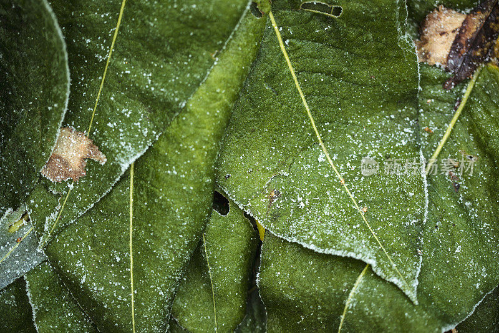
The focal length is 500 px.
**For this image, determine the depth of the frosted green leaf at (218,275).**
16.0 centimeters.

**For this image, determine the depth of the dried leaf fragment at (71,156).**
14.1 centimeters.

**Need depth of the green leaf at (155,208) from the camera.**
14.3 centimeters.

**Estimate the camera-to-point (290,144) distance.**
14.6 centimeters.

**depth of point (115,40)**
13.3 centimeters.

